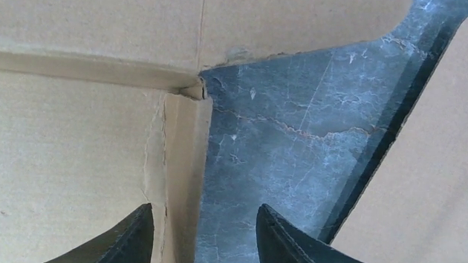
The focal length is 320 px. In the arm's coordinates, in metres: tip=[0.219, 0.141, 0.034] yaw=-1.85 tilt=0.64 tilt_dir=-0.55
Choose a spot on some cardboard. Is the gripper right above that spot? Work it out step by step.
Cardboard: pixel (435, 218)
Going straight down, the gripper lands at: (195, 191)
Offset right in the picture ≈ 0.159 m
Offset up in the picture ≈ -0.027 m
Picture right, in the arm's axes = (cos(yaw), sin(yaw)) = (cos(-1.85), sin(-1.85)) = (-0.276, -0.961)
Picture up, in the arm's axes = (-sin(yaw), cos(yaw)) = (0.961, -0.276)
Move = offset right · picture right + offset up · picture up = 0.159 · (-0.276, -0.961) + (-0.027) · (0.961, -0.276) = (-0.070, -0.145) m
Goal = tip + move = (0.219, 0.141) + (-0.070, -0.145) = (0.149, -0.004) m
Length of the move = √((-0.070)² + (-0.145)²) = 0.161 m
Lined up (within 0.02 m)? 0.161 ≥ 0.02, so no
